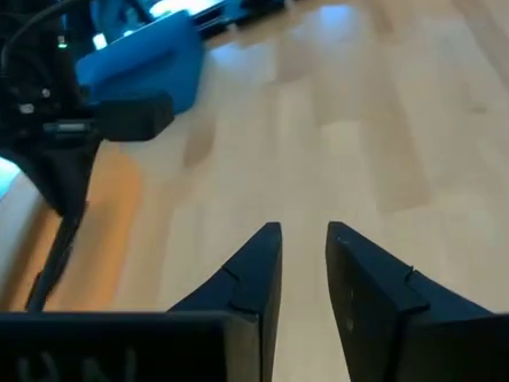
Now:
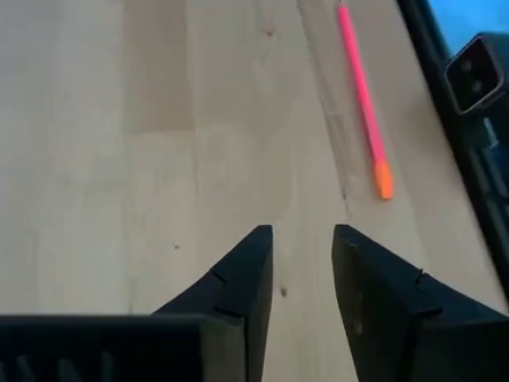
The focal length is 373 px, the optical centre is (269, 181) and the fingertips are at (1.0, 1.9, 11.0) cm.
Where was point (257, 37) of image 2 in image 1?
[470, 115]
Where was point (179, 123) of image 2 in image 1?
[418, 199]
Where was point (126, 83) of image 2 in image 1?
[370, 179]
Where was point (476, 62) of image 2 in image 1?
out of view
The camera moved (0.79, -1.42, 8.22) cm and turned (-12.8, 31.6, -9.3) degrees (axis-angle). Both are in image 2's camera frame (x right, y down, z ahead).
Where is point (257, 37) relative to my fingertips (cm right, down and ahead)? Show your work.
Match in image 1: (470, 115)
Lens distortion: small, but the parallax is too slight for a reliable depth
Depth ≈ 29.7 cm
Right of the camera = (x - centre x) * depth / focal length = (257 - 269) * 29.7 / 373 = -1.0 cm
Down from the camera = (y - centre y) * depth / focal length = (37 - 181) * 29.7 / 373 = -11.5 cm
From the fingertips = (right, down, depth) - fingertips = (-1.0, -11.5, 29.7) - (1.0, 1.9, 11.0) = (-2.0, -13.4, 18.7) cm
Between the fingers? no
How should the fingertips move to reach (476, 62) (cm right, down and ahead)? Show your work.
Match in image 1: out of view, so can't triangulate
Depth ≈ 25.9 cm
Right of the camera ≈ 14.6 cm
Down from the camera ≈ -8.4 cm
From the fingertips = (right, down, depth) - fingertips = (14.6, -8.4, 25.9) - (1.0, 1.9, 11.0) = (13.6, -10.3, 14.9) cm
Between the fingers? no
